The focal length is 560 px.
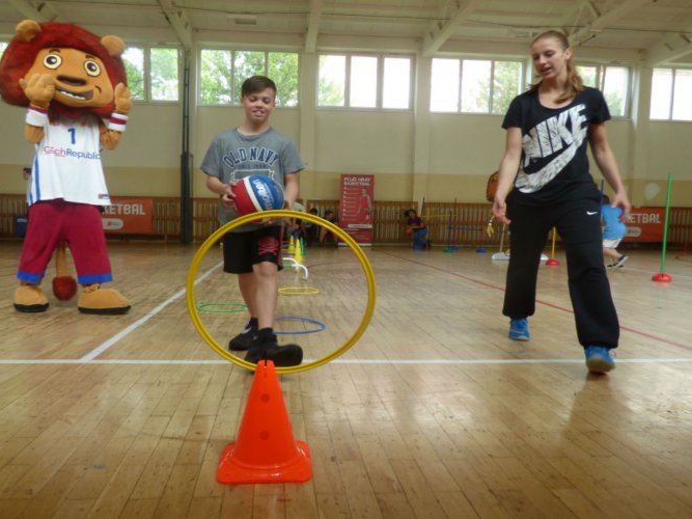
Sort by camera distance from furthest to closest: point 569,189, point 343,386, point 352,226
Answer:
point 352,226 → point 569,189 → point 343,386

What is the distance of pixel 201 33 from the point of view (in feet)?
55.5

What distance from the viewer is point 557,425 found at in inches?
86.3

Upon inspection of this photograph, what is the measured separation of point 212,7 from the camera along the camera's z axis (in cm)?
1557

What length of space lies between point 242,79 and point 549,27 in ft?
30.9

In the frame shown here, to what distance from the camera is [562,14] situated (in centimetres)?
1637

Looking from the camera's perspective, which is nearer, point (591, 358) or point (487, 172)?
point (591, 358)

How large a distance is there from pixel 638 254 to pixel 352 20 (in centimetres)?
1064

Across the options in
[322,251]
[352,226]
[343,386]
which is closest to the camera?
[343,386]

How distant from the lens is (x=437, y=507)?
1.52 metres

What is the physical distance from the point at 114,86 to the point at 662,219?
62.4 ft

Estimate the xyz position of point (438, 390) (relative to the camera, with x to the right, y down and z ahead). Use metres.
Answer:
(0.43, 0.61, 2.61)

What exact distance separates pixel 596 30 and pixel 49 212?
51.2 feet

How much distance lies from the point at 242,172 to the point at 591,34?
15819 millimetres

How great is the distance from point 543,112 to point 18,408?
9.80 ft

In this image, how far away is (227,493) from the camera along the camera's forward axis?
155 centimetres

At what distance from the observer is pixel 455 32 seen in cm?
1734

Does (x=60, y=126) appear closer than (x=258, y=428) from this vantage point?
No

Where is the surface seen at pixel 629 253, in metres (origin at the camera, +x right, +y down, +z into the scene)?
(8.19, -0.17, 16.59)

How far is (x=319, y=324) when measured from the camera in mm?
4214

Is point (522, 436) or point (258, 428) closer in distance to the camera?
point (258, 428)

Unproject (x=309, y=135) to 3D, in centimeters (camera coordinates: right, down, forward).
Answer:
(-115, -389, 1740)

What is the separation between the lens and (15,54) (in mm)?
4376
